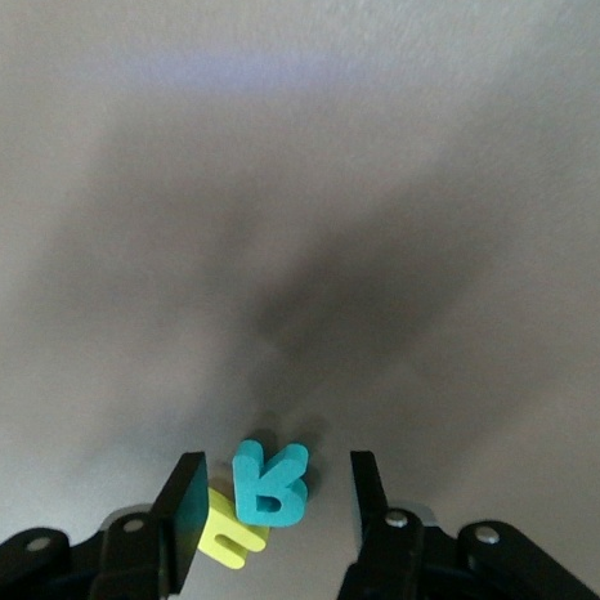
<question>how far is the yellow letter at (224, 538) in front of gripper along the direction its pointing</question>
<answer>Roughly 25 millimeters.</answer>
<question>The yellow letter at (224, 538): lateral and vertical shift needed to align the TCP?</question>
<answer>Left 22 millimeters, then down 39 millimeters.</answer>
